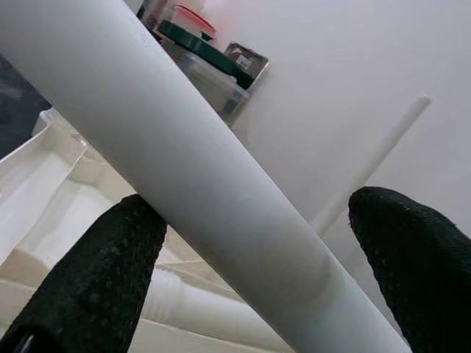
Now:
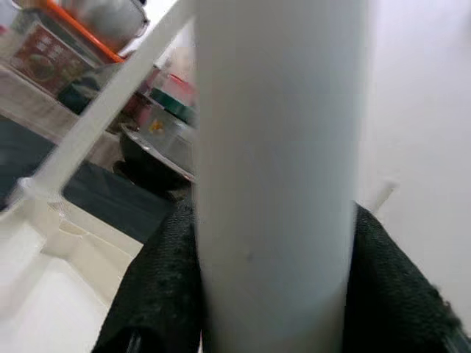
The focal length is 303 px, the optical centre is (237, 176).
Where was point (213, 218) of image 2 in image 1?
moved
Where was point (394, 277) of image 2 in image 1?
on the gripper
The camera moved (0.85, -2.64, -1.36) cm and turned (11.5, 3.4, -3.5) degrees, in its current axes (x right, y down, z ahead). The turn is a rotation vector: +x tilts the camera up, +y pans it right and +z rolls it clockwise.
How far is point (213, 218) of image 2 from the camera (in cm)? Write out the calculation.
Match in image 1: it moved, so can't triangulate
Depth: about 6.0 cm
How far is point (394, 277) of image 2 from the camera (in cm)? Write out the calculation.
Match in image 1: it moves with the camera, so can't triangulate
Depth: about 5.7 cm
